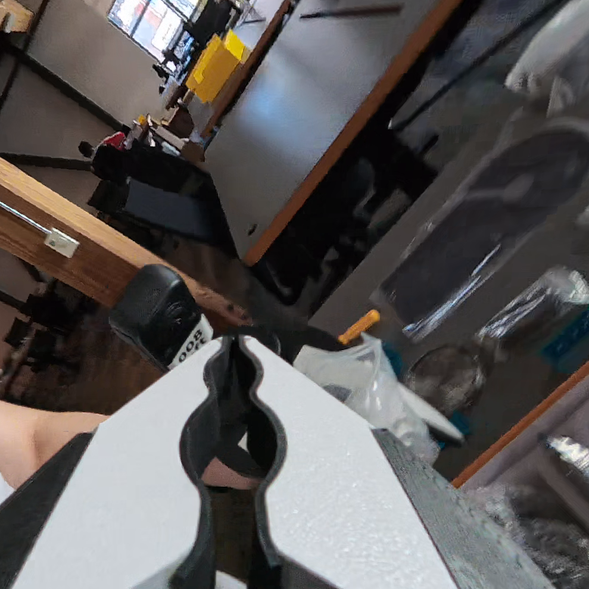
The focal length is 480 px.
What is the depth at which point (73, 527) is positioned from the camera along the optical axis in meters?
0.066

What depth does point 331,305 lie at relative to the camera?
842mm

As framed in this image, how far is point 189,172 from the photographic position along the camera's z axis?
2.888m

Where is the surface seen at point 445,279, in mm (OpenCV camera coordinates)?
(188, -10, 663)

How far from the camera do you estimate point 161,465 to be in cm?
8.1

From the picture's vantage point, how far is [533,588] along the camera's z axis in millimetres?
64

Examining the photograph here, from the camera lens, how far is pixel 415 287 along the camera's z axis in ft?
2.297

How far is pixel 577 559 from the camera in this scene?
0.973ft

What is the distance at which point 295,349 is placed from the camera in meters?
0.296

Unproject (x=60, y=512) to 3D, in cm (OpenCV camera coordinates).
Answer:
(-3.8, 3.5, 6.9)

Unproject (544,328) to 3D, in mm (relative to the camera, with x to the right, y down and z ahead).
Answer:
(244, 42, 512)

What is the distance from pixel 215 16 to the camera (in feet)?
14.890
